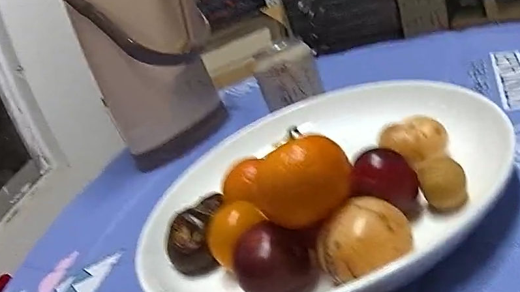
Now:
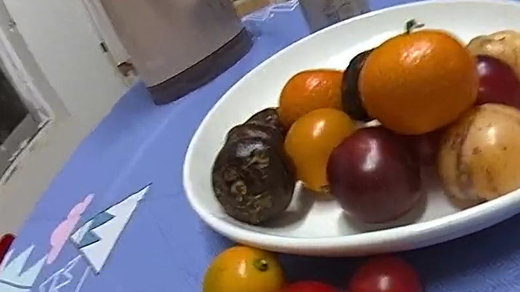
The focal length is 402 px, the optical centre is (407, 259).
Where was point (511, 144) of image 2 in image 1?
[367, 236]
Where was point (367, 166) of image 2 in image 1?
[258, 254]
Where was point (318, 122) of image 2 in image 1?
[233, 213]
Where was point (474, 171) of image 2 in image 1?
[336, 261]
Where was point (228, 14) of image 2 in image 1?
[205, 89]
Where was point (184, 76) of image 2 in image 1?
[163, 148]
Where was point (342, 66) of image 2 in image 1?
hidden
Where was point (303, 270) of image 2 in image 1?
out of view
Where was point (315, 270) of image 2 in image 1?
out of view
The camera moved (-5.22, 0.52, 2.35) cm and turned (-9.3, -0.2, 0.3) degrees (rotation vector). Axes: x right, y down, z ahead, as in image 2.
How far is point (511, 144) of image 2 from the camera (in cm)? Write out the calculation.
Same point in image 1: (367, 236)
Lens distortion: too large to triangulate
Depth by eye ≈ 13.8 cm
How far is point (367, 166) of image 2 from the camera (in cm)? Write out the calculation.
Same point in image 1: (258, 254)
Lens distortion: too large to triangulate
Depth by eye ≈ 14.9 cm
